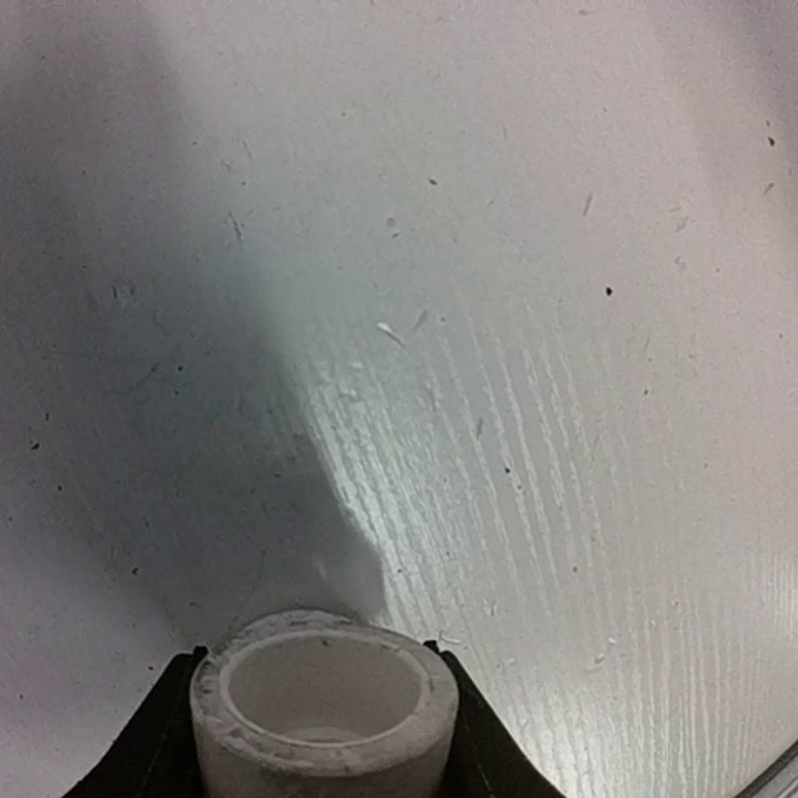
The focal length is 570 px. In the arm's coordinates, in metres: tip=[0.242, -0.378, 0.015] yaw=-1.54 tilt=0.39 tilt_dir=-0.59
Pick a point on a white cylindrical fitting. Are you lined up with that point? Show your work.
White cylindrical fitting: at (318, 705)
Going straight down, the gripper lands at: (321, 675)
Gap right in the picture ≈ -0.002 m
Gap up in the picture ≈ 0.000 m
Picture right, in the arm's axes = (cos(yaw), sin(yaw)) = (cos(-1.54), sin(-1.54)) = (0.031, -1.000)
Picture up, in the arm's axes = (-sin(yaw), cos(yaw)) = (1.000, 0.031)
Move = gap right × picture right + gap up × picture up = -0.002 × (0.031, -1.000) + 0.000 × (1.000, 0.031) = (0.000, 0.002) m
Goal = tip + move = (0.242, -0.378) + (0.000, 0.002) = (0.242, -0.376) m
Distance to move = √(0.000² + 0.002²) = 0.002 m
Lined up (within 0.02 m)? 0.002 < 0.02, so yes
